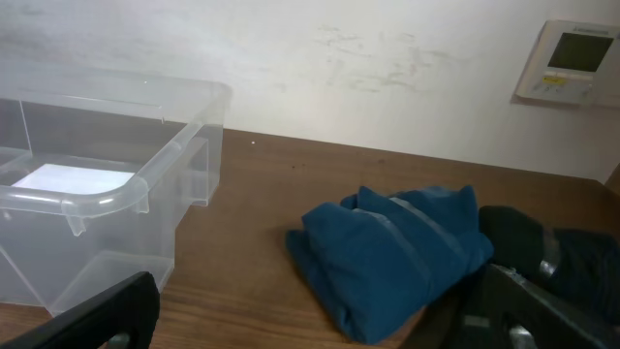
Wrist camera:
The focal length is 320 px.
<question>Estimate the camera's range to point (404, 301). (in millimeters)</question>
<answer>258 millimeters from the camera.</answer>
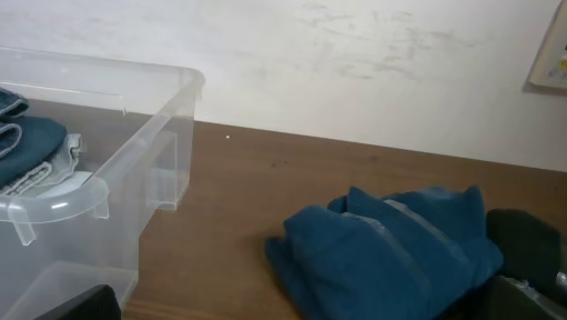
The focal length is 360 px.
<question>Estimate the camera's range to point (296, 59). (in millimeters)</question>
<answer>580 millimeters from the camera.</answer>
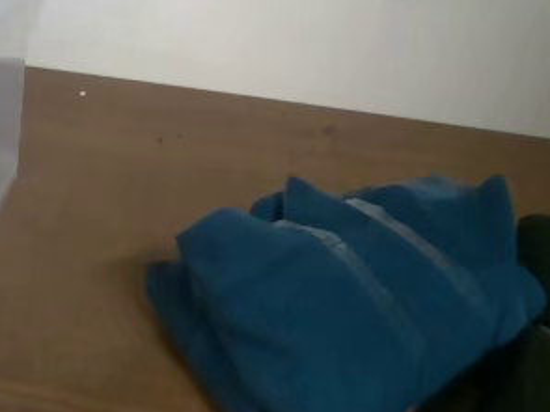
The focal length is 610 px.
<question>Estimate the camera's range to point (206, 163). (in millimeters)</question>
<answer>502 millimeters from the camera.</answer>
